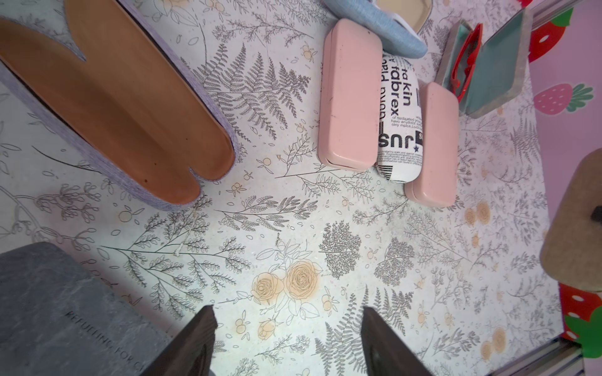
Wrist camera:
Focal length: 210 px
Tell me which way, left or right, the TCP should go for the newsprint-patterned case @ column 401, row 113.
Right
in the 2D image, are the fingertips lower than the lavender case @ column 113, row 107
Yep
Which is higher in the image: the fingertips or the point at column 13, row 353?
The fingertips
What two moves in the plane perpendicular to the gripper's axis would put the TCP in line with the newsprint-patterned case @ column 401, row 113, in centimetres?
Right 13.4 cm, then up 5.3 cm
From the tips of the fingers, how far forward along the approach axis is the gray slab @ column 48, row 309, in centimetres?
1.5 cm
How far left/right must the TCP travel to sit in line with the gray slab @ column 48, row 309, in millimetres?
Left 137 mm
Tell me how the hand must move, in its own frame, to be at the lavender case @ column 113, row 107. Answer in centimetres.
Left 14.9 cm, then up 6.9 cm, then forward 12.4 cm
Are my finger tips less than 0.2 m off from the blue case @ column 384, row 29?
Nope
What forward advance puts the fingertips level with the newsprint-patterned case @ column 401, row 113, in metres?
0.216 m
